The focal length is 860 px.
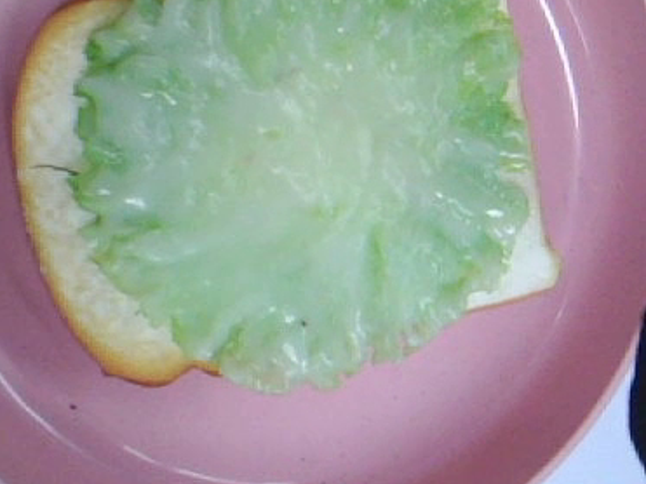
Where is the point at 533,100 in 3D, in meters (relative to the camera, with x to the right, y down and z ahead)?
(0.061, -0.041, 0.248)

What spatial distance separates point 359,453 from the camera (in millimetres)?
252

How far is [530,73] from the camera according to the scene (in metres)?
0.246

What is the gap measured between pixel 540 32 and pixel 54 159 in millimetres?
139

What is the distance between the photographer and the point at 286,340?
216 mm

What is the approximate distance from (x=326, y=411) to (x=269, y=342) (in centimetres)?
4.4

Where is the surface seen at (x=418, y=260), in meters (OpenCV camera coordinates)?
(0.025, 0.005, 0.224)

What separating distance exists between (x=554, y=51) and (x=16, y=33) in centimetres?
14.7

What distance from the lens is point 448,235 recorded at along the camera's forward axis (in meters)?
0.226

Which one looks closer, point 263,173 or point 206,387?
point 263,173

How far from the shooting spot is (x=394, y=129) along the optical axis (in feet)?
0.711

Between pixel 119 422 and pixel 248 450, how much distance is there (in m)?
0.036

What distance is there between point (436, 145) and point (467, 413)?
0.271 feet

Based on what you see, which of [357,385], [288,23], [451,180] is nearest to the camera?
[288,23]

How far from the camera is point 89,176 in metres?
0.197

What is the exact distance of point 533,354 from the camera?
25.8 cm

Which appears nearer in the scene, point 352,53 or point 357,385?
point 352,53

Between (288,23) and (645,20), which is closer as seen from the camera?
(288,23)

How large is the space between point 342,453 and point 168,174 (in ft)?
0.325

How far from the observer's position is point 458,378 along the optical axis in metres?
0.258

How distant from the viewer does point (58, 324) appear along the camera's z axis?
219mm

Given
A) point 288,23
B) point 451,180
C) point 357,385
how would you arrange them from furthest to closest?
point 357,385 → point 451,180 → point 288,23

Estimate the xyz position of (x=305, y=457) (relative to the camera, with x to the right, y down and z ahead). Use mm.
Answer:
(-5, 59, 248)
